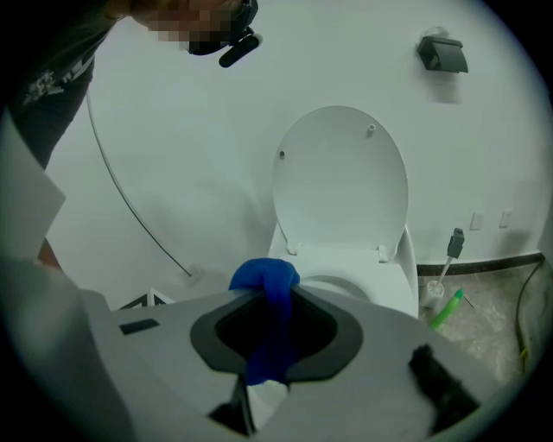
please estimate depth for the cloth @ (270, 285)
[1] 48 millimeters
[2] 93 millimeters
2
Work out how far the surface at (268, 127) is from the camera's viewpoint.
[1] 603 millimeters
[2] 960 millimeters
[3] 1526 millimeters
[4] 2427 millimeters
1
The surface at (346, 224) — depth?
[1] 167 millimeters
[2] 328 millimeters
2
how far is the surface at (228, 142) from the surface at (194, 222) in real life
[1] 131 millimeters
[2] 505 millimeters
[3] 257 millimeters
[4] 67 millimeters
2
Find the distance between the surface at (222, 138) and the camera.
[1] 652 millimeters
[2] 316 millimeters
1
